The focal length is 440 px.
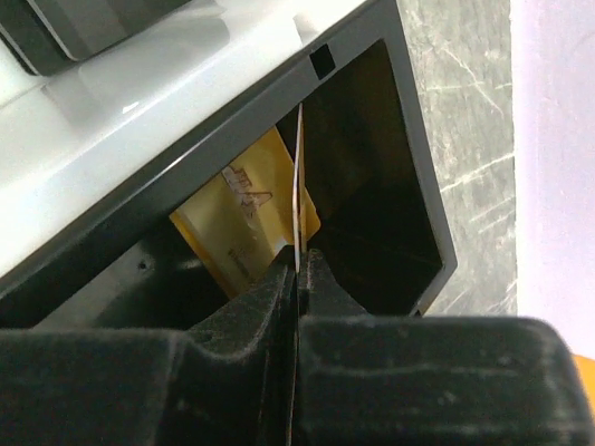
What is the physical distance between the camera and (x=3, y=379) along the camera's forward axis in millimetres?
33

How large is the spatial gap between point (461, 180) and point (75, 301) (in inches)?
11.10

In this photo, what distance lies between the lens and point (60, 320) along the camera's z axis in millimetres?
157

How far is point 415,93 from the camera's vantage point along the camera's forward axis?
14.1 cm

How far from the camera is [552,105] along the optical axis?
0.372 m

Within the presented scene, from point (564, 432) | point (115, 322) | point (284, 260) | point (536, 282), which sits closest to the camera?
point (564, 432)

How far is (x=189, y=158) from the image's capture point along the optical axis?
90 millimetres

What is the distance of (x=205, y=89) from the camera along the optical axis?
0.091 metres

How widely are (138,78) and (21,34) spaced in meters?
0.054

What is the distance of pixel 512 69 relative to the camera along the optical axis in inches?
14.20

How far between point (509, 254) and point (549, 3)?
0.793ft

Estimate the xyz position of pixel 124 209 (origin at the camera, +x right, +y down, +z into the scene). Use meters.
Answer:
(-0.032, -0.003, 0.084)

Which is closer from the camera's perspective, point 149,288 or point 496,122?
point 149,288

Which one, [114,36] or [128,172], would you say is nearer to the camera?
[128,172]

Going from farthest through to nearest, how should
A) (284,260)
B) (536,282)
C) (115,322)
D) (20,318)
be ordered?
(536,282) → (115,322) → (284,260) → (20,318)

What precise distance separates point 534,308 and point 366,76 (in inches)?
19.22

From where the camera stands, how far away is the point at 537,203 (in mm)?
437

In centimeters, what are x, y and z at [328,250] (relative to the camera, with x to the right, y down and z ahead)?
(1.5, 1.3, 21.3)

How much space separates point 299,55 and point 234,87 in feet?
0.065

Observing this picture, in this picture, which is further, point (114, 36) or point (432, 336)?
point (114, 36)

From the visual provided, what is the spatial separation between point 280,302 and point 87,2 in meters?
0.106

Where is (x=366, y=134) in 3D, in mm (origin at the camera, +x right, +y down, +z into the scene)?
(25, -32, 156)

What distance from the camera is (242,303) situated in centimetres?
9.5
